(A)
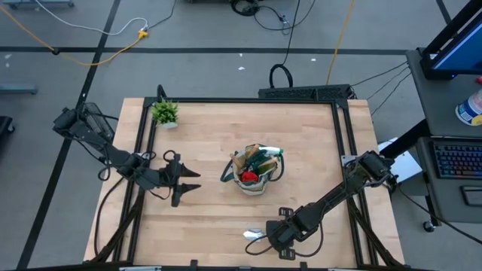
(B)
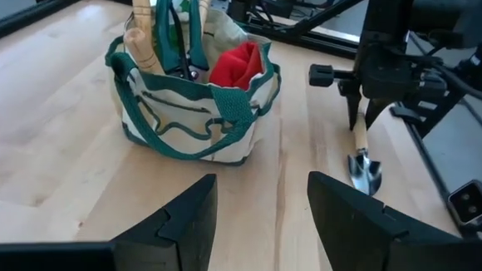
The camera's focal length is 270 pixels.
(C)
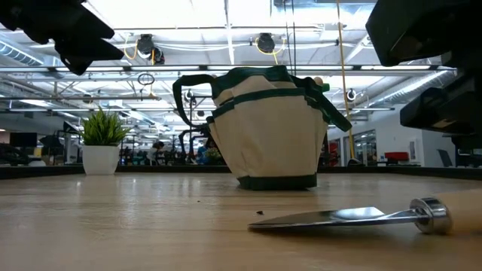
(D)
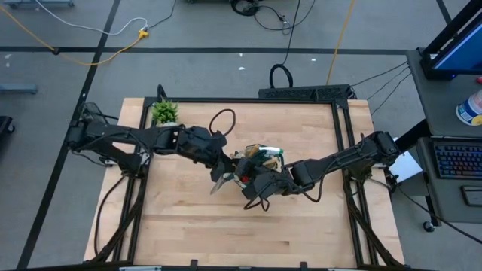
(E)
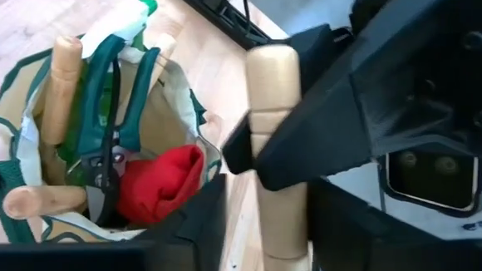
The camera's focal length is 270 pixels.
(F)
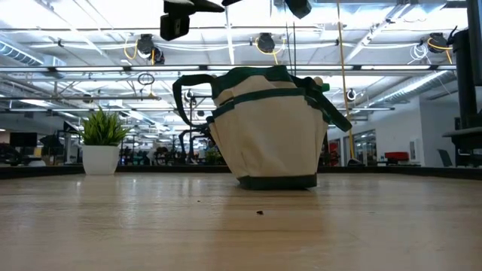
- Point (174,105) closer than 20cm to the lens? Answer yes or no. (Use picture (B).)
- no
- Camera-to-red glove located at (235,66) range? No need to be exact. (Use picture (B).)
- 26cm
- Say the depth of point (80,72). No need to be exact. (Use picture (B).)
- 42cm
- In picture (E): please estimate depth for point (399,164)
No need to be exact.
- 16cm
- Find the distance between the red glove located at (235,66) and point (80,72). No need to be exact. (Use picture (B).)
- 30cm
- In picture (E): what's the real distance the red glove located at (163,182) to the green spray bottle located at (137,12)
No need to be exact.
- 14cm
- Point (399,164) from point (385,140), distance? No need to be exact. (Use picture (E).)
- 8cm
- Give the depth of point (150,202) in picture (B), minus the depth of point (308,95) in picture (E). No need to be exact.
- 20cm
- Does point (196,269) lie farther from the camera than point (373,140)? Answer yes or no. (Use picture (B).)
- no
